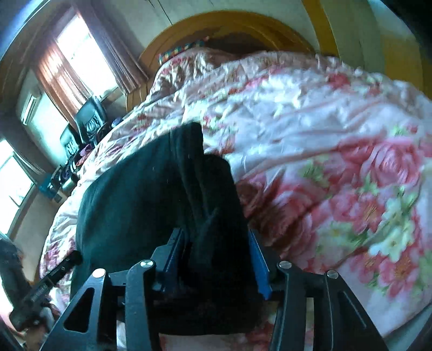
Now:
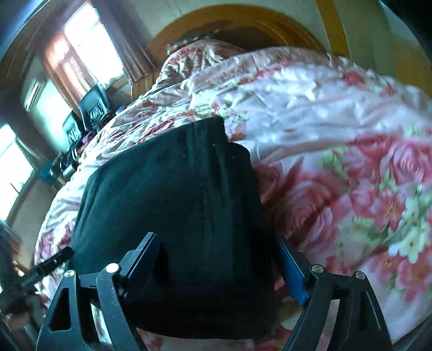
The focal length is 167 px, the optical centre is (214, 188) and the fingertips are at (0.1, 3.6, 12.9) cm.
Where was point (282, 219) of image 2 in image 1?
[266, 226]
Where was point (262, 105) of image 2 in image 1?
[250, 116]
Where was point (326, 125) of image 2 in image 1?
[310, 134]
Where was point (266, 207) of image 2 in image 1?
[252, 216]
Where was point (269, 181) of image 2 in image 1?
[254, 192]
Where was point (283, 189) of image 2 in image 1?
[267, 199]
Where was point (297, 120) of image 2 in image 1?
[282, 130]
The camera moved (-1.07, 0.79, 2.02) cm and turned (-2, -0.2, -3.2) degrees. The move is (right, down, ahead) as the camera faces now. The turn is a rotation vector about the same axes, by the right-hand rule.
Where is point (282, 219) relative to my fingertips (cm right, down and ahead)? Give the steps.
In image 1: (266, 226)
Lens distortion: too large to triangulate
Depth ≈ 14.0 cm
Right of the camera ≈ 6.1 cm
Down from the camera ≈ 2.8 cm
From the fingertips = (right, down, depth) - fingertips = (6.1, 2.8, 14.0) - (0.1, 3.6, 12.9) = (6.0, -0.8, 1.1) cm
Between the fingers? no
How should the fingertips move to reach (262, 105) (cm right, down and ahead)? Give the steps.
In image 1: (250, 116)
Lens distortion: too large to triangulate
Depth ≈ 28.6 cm
Right of the camera ≈ 9.3 cm
Down from the camera ≈ -16.1 cm
From the fingertips = (right, down, depth) - fingertips = (9.3, -16.1, 28.6) - (0.1, 3.6, 12.9) = (9.2, -19.7, 15.7) cm
Between the fingers? no
